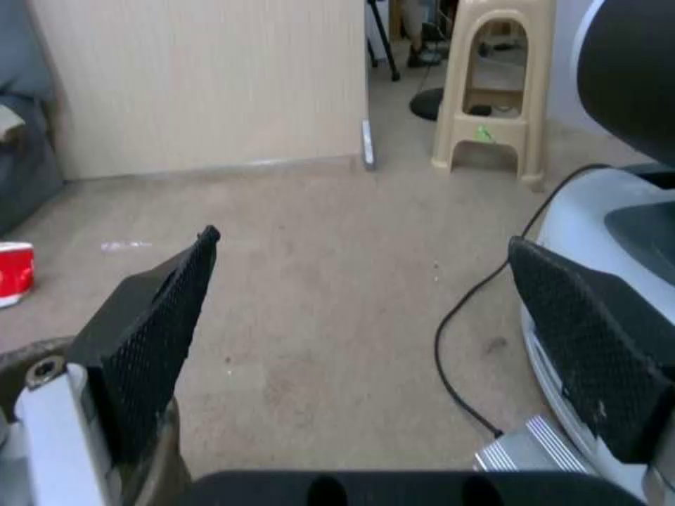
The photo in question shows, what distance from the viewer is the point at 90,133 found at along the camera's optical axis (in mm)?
1278

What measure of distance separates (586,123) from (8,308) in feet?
6.752

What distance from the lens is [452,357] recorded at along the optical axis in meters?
0.648

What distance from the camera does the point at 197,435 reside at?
569 millimetres

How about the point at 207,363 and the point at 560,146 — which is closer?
the point at 207,363

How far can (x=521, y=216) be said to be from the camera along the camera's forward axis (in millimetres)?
1005

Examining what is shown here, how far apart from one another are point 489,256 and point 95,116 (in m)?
1.396

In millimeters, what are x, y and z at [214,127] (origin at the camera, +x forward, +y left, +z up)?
(1298, 475, 364)

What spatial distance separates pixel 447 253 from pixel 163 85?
1.079m

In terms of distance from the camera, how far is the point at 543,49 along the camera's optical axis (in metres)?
1.006

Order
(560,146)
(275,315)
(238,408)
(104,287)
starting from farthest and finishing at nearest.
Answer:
(560,146)
(104,287)
(275,315)
(238,408)

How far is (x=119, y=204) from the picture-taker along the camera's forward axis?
3.915 feet

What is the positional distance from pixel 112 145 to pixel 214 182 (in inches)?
16.55

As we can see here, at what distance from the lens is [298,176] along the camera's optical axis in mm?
1265

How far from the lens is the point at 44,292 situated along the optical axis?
2.832 feet

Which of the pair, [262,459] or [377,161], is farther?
[377,161]

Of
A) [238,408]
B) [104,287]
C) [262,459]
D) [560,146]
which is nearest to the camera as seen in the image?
[262,459]

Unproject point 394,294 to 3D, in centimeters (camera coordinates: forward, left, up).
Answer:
(78.6, -12.6, -6.8)

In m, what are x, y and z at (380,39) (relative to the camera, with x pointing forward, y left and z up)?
(2.539, -0.305, 1.207)

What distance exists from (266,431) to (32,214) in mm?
1163

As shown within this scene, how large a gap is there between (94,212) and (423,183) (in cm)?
113.3

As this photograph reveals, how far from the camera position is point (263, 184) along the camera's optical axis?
1.243 metres

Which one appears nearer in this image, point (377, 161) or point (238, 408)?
point (238, 408)
